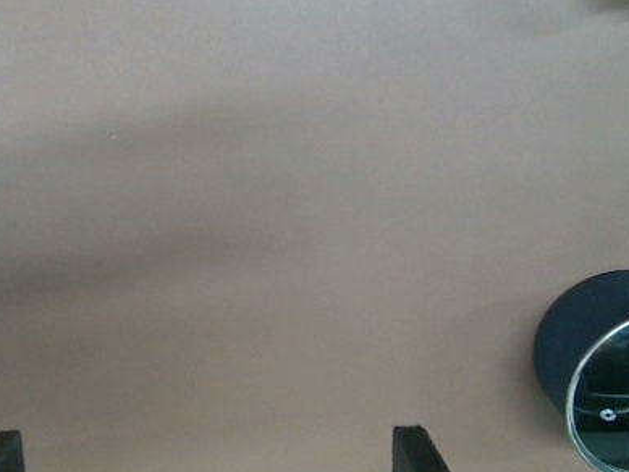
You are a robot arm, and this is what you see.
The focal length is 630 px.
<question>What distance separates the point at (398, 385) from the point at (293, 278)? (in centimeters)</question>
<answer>15.2 cm.</answer>
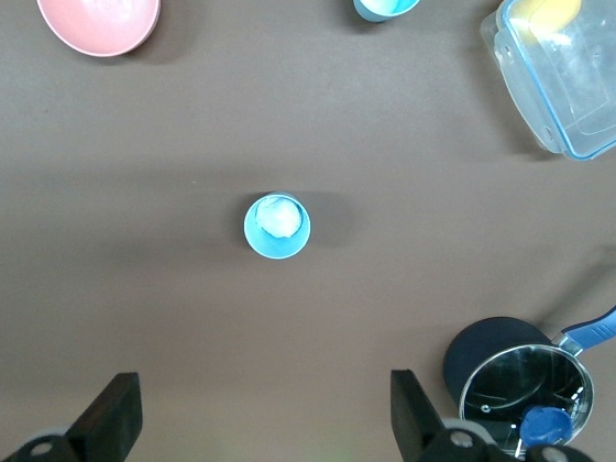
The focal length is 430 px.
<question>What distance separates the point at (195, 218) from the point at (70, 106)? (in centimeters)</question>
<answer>21.1 cm.</answer>
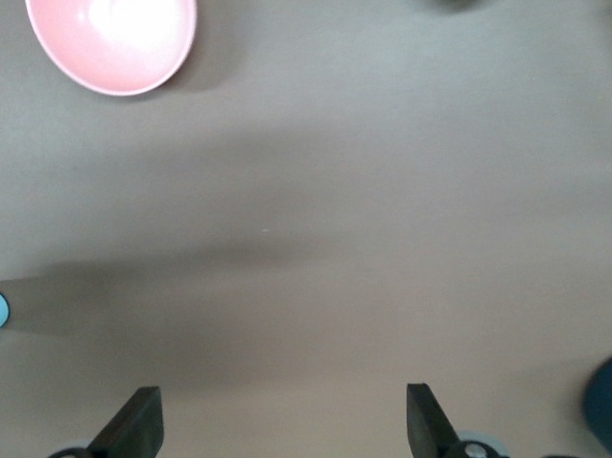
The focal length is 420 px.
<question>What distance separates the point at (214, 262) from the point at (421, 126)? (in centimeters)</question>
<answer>25.9 cm.</answer>
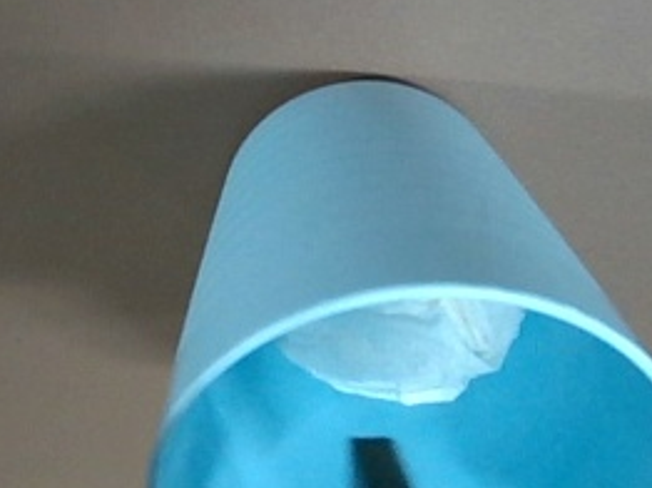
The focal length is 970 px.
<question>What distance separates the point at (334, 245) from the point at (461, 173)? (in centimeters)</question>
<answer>3.5 cm.</answer>
